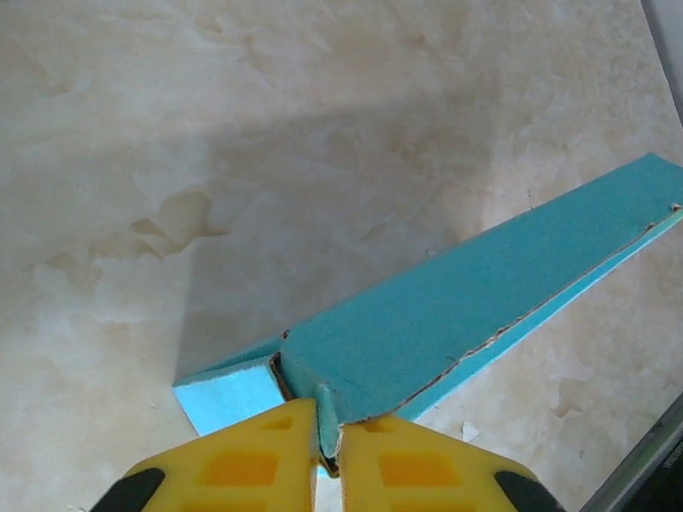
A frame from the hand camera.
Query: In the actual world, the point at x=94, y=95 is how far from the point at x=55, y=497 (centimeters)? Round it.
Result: Approx. 17 cm.
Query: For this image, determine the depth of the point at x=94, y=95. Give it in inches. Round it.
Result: Approx. 8 in.
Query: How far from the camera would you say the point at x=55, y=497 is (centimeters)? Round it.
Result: Approx. 17 cm.
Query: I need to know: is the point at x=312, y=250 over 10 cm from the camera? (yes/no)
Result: Yes.
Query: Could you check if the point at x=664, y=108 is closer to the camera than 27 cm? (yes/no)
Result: No.
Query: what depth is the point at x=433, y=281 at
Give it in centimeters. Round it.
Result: Approx. 13 cm.
